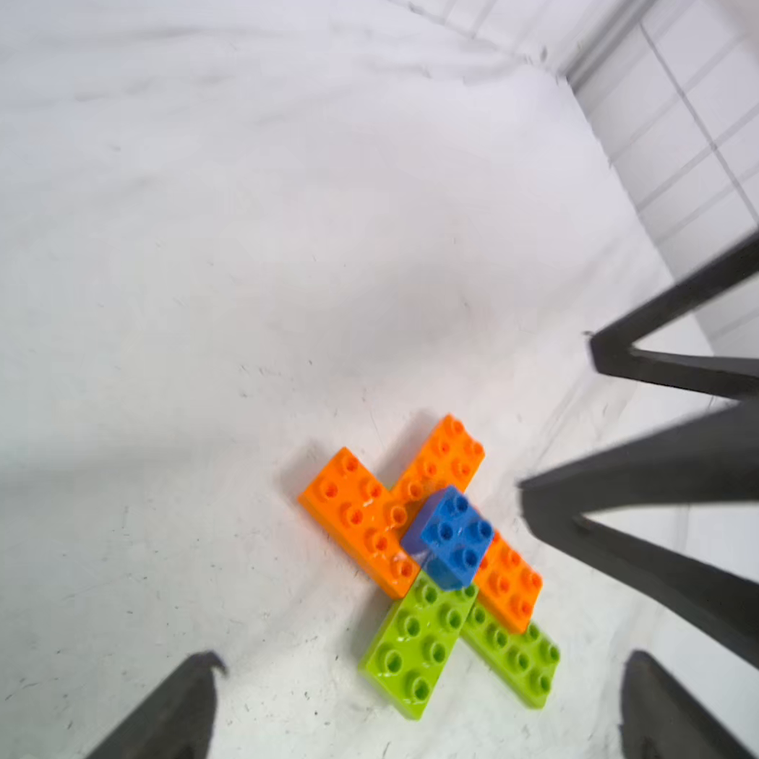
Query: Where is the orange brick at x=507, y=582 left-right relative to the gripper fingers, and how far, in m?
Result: right 0.059m
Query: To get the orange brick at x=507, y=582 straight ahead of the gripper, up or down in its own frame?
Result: down
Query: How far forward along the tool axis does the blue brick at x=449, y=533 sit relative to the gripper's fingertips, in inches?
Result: 4.4in
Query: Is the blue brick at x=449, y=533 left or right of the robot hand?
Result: right
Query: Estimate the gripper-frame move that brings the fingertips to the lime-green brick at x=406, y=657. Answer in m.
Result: right 0.006m / down 0.096m / forward 0.073m
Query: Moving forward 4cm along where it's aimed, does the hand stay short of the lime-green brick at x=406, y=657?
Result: yes
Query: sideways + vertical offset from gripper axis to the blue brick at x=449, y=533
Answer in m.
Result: right 0.027m / down 0.067m
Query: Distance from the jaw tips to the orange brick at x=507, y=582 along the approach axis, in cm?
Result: 11.6cm
